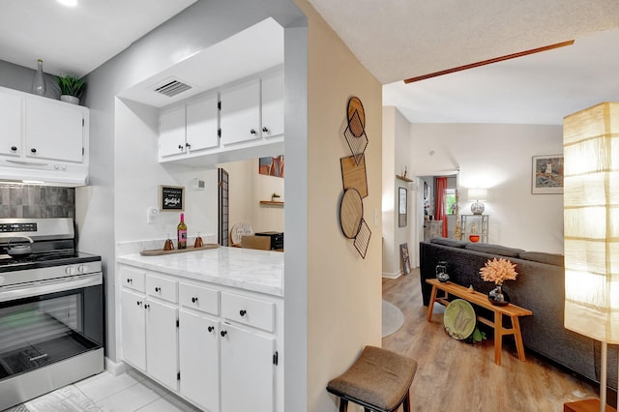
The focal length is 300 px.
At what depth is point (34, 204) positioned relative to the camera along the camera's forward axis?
2.65 m

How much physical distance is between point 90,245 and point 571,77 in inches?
224

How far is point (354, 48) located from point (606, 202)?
1316mm

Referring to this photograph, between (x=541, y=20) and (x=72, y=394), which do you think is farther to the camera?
(x=72, y=394)

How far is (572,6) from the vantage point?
1.24 meters

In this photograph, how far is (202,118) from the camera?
2.29m

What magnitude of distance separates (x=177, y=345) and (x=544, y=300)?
2.91 m

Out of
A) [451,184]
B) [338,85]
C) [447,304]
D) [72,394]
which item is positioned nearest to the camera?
[338,85]

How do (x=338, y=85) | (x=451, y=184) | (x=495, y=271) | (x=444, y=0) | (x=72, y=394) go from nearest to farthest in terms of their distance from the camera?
1. (x=444, y=0)
2. (x=338, y=85)
3. (x=72, y=394)
4. (x=495, y=271)
5. (x=451, y=184)

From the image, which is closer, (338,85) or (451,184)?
(338,85)

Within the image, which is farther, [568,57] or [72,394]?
[568,57]

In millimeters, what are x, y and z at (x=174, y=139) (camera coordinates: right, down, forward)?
(-1149, -564, 2527)

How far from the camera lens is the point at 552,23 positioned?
1.36m

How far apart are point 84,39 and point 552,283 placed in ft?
13.6

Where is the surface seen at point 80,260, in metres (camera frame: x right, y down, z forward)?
(-1.82, 0.44, 2.37)

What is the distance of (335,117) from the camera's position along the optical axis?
1.51 m

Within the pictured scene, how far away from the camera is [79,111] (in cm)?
265

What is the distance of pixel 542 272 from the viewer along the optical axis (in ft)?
8.35

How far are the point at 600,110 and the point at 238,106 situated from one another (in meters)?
1.87

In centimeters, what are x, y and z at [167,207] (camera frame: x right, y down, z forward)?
(-130, 1, 273)

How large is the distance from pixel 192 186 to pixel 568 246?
283 centimetres

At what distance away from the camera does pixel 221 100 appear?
7.12 feet

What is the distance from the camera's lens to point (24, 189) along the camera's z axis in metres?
2.61
